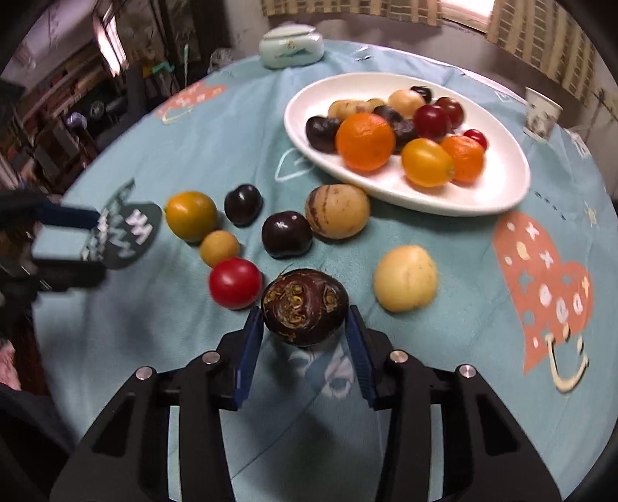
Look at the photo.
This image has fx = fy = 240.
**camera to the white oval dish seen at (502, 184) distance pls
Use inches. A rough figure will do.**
It's roughly 6 in from the lens.

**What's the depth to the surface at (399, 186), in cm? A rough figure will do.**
Estimated at 17 cm.

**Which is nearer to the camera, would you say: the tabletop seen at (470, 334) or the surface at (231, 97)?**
the tabletop seen at (470, 334)

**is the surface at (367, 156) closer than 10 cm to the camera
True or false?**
False

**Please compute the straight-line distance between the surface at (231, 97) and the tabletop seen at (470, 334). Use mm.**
roughly 415 mm

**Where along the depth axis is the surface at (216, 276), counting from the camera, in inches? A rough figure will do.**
5 in from the camera.

